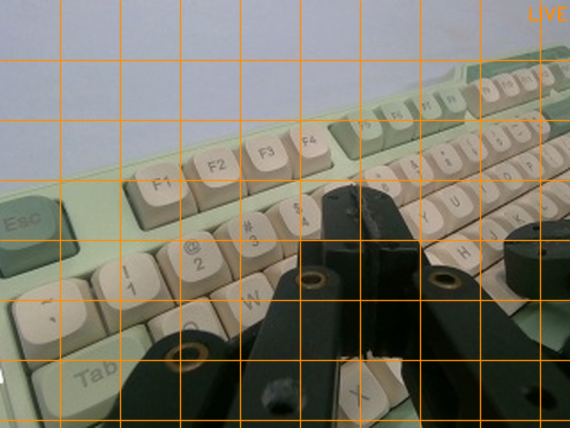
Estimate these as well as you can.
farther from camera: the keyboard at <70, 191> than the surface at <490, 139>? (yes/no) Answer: no
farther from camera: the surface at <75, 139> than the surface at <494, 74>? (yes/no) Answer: no
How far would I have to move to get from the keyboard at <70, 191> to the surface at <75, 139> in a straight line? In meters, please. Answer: roughly 0.062 m
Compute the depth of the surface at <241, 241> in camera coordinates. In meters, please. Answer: Estimated at 0.122 m.
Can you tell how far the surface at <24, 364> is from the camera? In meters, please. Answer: It's roughly 0.101 m from the lens.
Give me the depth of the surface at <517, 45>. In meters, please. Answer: The depth is 0.321 m.
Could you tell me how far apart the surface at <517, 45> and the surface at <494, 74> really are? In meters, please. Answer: Just about 0.141 m.
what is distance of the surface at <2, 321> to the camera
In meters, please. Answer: About 0.105 m.
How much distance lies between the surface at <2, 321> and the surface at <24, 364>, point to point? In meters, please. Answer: I get 0.013 m.
